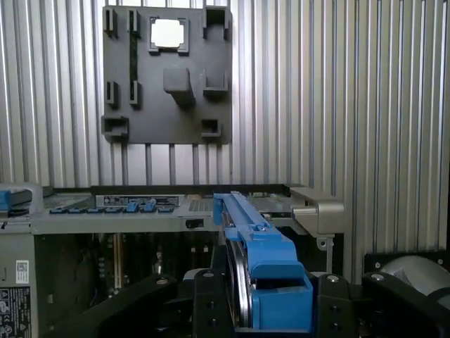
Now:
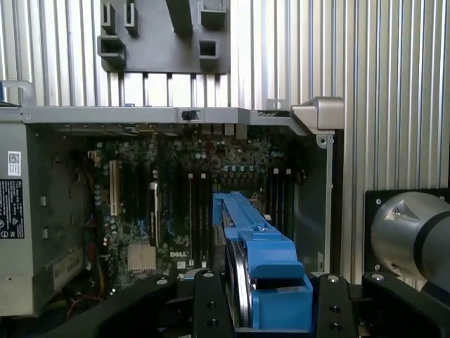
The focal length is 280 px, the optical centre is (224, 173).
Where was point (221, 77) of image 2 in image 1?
[223, 146]
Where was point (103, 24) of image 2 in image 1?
[106, 101]
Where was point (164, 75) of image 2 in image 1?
[167, 145]
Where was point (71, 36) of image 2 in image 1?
[75, 107]
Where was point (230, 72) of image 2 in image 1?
[232, 142]
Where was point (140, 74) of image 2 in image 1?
[143, 145]
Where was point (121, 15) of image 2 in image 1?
[124, 89]
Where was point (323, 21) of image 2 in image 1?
[324, 90]
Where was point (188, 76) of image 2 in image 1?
[190, 145]
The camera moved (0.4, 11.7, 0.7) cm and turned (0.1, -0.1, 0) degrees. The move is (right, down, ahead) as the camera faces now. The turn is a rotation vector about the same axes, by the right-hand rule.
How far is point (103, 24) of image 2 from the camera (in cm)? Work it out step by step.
In image 1: (106, 101)
Lens distortion: small
Corrected for the turn = (106, 101) rotated by (-0.1, 0.1, 0) degrees = (107, 102)
Disparity in y = 102 - 24 = 78 px
Pixels from centre = 102 - 173 = -71 px
Depth = (focal length × move down - pixels from centre × move ahead) / disparity = (280 × 11.7 - (-71) × 0.7) / 78 = (3276 - (-49.7)) / 78 = 3325.7 / 78 = 42.6 cm
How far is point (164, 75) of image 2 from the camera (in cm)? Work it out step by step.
In image 1: (167, 145)
Lens distortion: small
Corrected for the turn = (167, 145) rotated by (-0.1, 0.1, 0) degrees = (168, 146)
Disparity in y = 146 - 75 = 71 px
Pixels from centre = 146 - 173 = -27 px
Depth = (focal length × move down - pixels from centre × move ahead) / disparity = (280 × 11.7 - (-27) × 0.7) / 71 = (3276 - (-18.9)) / 71 = 3294.9 / 71 = 46.4 cm
